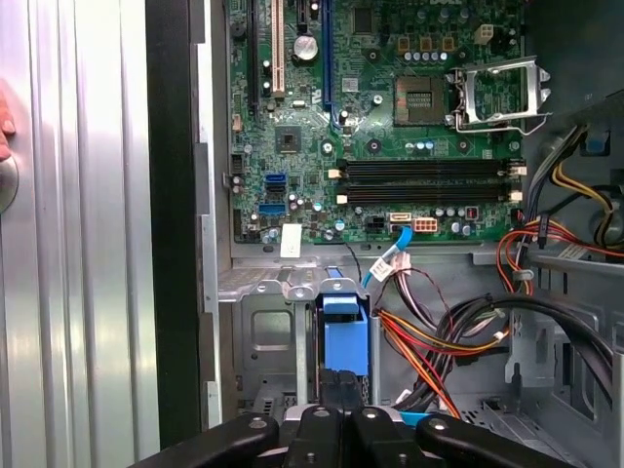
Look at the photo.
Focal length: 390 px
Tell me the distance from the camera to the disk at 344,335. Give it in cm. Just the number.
18.7
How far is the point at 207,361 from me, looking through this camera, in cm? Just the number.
17.5
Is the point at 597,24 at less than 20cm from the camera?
no
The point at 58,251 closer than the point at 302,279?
no
